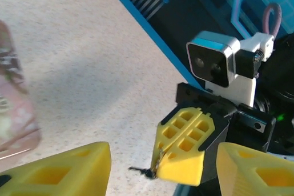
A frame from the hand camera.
Question: Say whether the tin at pixel x=0, y=101 is less than 10cm from the pincer tips.
Answer: no

